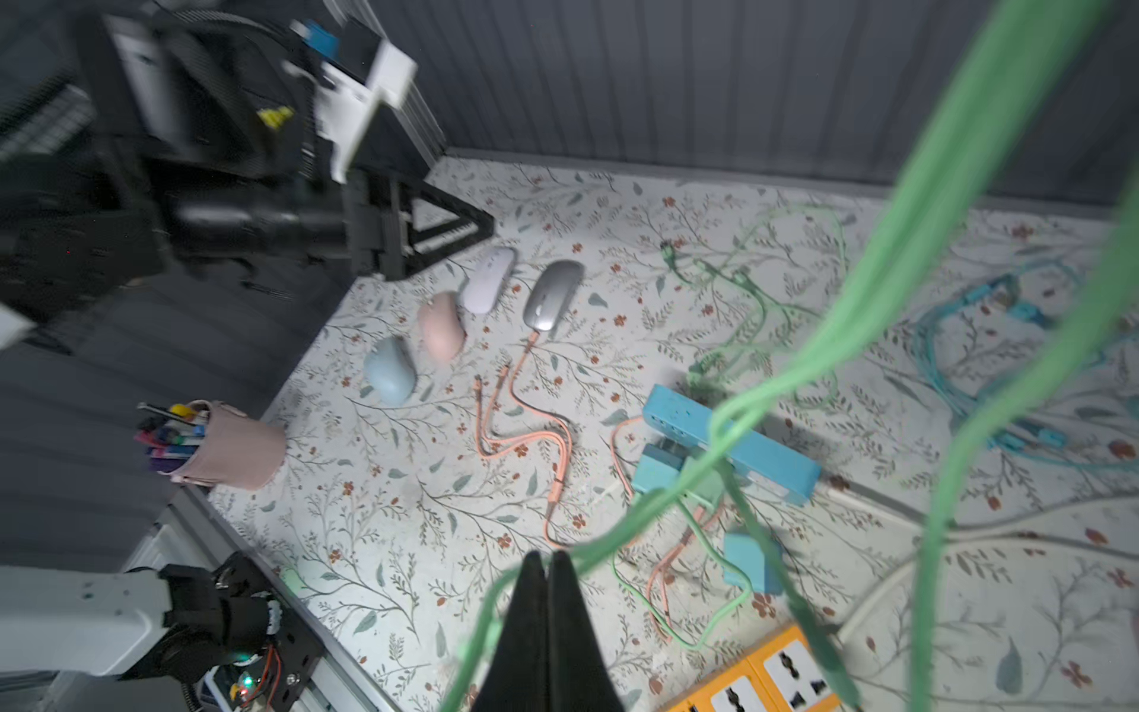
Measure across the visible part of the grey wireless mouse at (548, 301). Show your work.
True size ≈ 10.9 cm
Opposite edges: (535, 330), (567, 260)
Apparent size = √((567 − 535)² + (330 − 260)²) = 77 px
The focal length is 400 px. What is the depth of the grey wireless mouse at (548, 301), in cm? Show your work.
Depth = focal length × true size / apparent size = 400 × 10.9 / 77 = 56.6 cm
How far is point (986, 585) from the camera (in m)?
0.315
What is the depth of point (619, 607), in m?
0.387
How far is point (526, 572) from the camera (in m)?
0.085
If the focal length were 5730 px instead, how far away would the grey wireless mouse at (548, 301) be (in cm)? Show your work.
Depth = focal length × true size / apparent size = 5730 × 10.9 / 77 = 811.1 cm
